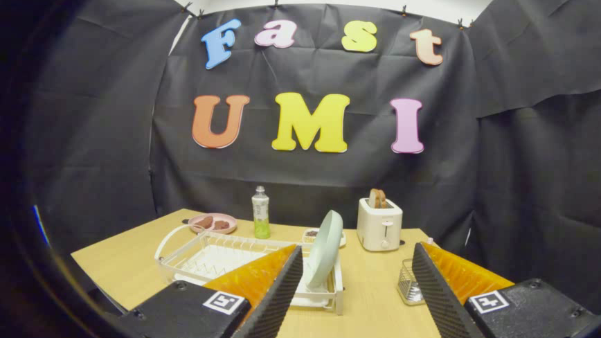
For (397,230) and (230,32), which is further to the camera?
(230,32)

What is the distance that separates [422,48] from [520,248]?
125.9 cm

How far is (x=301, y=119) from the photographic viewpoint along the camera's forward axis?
40.80 inches

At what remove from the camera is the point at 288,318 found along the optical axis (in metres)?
0.346

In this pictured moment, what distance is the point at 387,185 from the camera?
99.5 cm

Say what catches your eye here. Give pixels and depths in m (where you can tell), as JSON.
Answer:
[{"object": "white toaster", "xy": [379, 224], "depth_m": 0.683}, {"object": "white dish rack", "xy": [217, 255], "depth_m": 0.605}, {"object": "small wire basket", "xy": [409, 282]}, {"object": "green bottle", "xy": [260, 212], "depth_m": 0.804}, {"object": "pale green plate", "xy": [325, 249]}, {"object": "pink dish", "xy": [213, 223], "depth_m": 0.888}]

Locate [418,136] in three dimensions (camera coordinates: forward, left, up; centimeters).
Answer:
(96.3, -56.5, 18.0)

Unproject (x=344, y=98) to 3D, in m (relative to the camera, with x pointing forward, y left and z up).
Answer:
(1.009, -0.199, 0.391)

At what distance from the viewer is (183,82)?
3.505 ft

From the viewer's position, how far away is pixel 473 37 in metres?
0.762

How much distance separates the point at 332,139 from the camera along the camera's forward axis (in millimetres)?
1023

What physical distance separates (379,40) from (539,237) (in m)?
1.324

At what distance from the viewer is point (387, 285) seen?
1.540 feet

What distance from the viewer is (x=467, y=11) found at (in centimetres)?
80.5

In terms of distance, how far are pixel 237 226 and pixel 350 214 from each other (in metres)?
0.526

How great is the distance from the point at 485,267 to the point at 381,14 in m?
1.711

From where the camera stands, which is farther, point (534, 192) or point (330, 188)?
point (330, 188)
